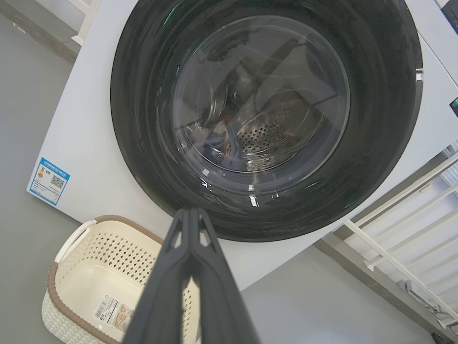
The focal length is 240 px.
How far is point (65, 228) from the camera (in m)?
0.558
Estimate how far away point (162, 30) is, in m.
0.339
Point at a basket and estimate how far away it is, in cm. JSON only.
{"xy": [100, 269], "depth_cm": 54.0}
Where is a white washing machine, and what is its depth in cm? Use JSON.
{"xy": [245, 109], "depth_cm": 43.8}
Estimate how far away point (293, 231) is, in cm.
45.3
